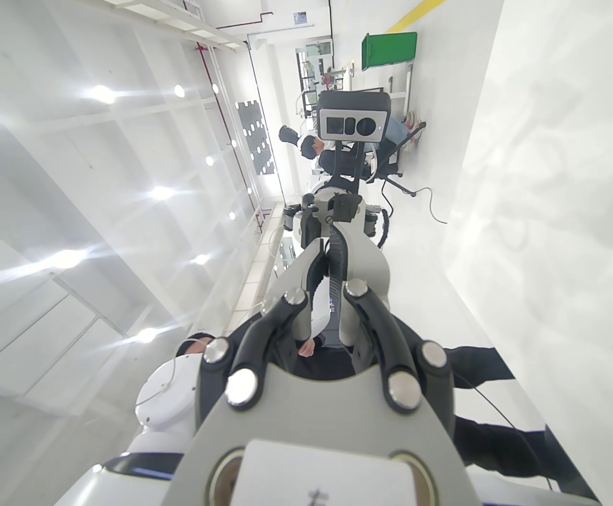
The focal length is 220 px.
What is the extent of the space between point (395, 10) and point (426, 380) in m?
3.448

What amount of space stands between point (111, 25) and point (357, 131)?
580.5 cm

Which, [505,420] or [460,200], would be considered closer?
[460,200]

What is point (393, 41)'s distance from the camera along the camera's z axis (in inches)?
75.45

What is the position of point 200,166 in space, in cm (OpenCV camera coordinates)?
(-292.4, -166.4, 500.8)

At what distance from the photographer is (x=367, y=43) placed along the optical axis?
1.904 meters

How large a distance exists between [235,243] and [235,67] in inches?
189.33

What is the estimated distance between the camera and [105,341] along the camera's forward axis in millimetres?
3515

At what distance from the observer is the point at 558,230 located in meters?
0.221

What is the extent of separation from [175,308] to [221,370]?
511.9 centimetres

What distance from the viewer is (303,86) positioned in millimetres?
5738

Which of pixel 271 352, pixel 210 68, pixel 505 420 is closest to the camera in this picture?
pixel 271 352

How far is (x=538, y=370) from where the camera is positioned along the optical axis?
9.95 inches

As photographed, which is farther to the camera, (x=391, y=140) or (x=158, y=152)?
(x=158, y=152)

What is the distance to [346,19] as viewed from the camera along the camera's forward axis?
14.031ft

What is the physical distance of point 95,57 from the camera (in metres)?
3.203

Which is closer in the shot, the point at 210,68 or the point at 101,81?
the point at 101,81

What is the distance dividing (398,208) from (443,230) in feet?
3.914

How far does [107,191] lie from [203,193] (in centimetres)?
180.9

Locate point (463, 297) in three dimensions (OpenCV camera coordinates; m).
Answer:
(0.258, 0.114, 0.395)

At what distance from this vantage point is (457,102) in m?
1.457

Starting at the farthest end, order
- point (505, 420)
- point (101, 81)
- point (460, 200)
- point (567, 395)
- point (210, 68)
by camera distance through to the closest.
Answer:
point (210, 68), point (101, 81), point (505, 420), point (460, 200), point (567, 395)

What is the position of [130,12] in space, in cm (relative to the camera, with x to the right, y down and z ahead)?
(-330.2, -380.1, 358.0)
